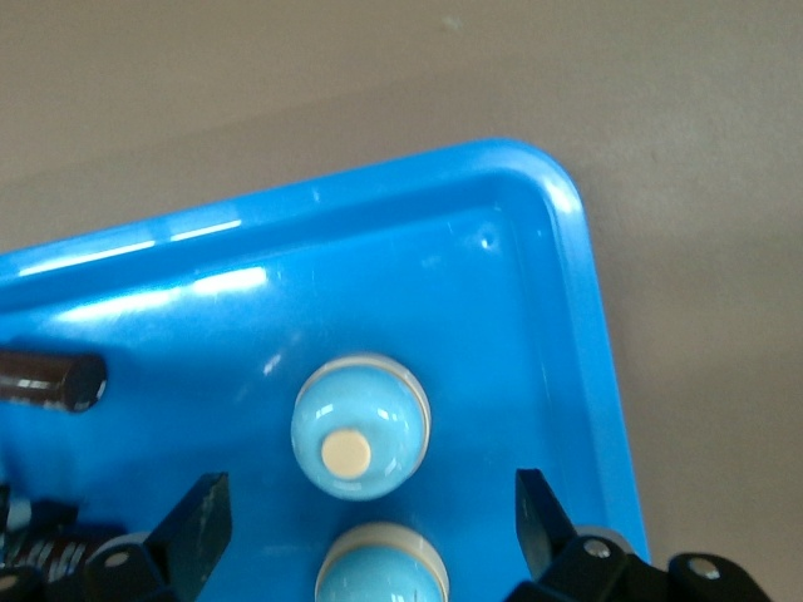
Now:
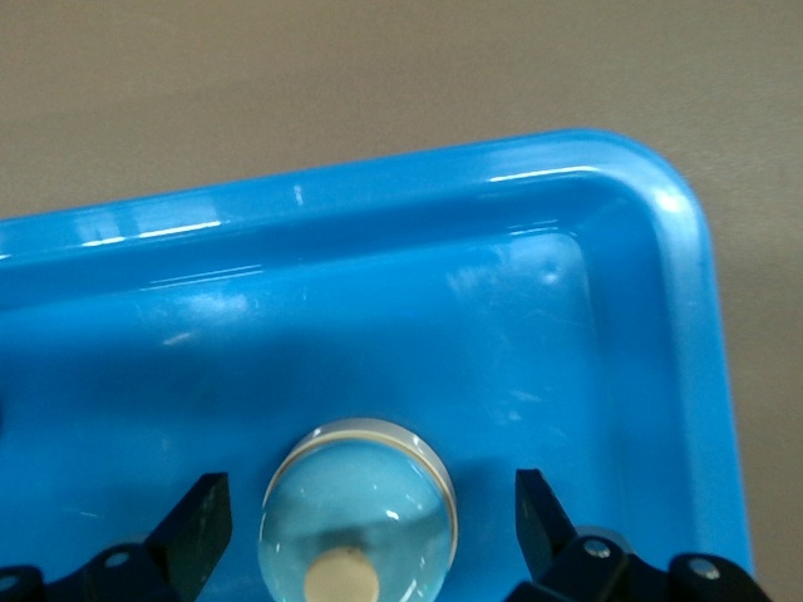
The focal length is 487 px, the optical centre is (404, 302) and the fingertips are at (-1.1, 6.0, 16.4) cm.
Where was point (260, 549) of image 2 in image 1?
[292, 439]
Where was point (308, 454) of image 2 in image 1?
[322, 377]
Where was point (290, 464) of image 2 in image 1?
[311, 384]
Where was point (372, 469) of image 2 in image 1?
[368, 383]
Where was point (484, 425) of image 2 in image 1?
[448, 362]
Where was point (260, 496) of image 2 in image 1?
[291, 412]
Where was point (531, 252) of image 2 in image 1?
[474, 228]
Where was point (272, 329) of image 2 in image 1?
[292, 295]
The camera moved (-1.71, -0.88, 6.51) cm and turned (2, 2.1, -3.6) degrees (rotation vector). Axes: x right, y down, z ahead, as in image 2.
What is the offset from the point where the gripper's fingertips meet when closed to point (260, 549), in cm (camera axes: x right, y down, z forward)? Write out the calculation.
Match in image 1: (292, 439)
Lens distortion: small
With the camera's turn undone = (292, 439) rotated by (-2, -2.1, 3.6) degrees = (263, 451)
Disparity in y = 451 - 549 = -98 px
Pixels from centre = 451 - 302 = 149 px
Depth = (focal length × move down - pixels from centre × move ahead) / disparity = (487 × (-0.88) - 149 × 6.51) / (-98) = (-428.56 - 969.99) / (-98) = -1398.55 / (-98) = 14.3 cm
Right of the camera = (x - centre x) × depth / focal length = (260 - 404) × 14.3 / 487 = -4.2 cm
Down from the camera = (y - centre y) × depth / focal length = (549 - 302) × 14.3 / 487 = 7.3 cm
Offset = (right, down, depth) - fingertips = (-4.2, 7.3, 14.3) - (-1.1, 6.0, 16.4) = (-3.1, 1.3, -2.1) cm
Between the fingers? maybe
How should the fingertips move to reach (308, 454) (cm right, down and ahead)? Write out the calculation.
Match in image 1: (322, 377)
Lens distortion: small
With the camera's turn undone = (322, 377) rotated by (-2, -2.1, 3.6) degrees = (298, 389)
Disparity in y = 389 - 454 = -65 px
Pixels from centre = 389 - 302 = 87 px
Depth = (focal length × move down - pixels from centre × move ahead) / disparity = (487 × (-0.88) - 87 × 6.51) / (-65) = (-428.56 - 566.37) / (-65) = -994.93 / (-65) = 15.3 cm
Right of the camera = (x - centre x) × depth / focal length = (308 - 404) × 15.3 / 487 = -3.0 cm
Down from the camera = (y - centre y) × depth / focal length = (454 - 302) × 15.3 / 487 = 4.8 cm
Offset = (right, down, depth) - fingertips = (-3.0, 4.8, 15.3) - (-1.1, 6.0, 16.4) = (-1.9, -1.2, -1.1) cm
Between the fingers? maybe
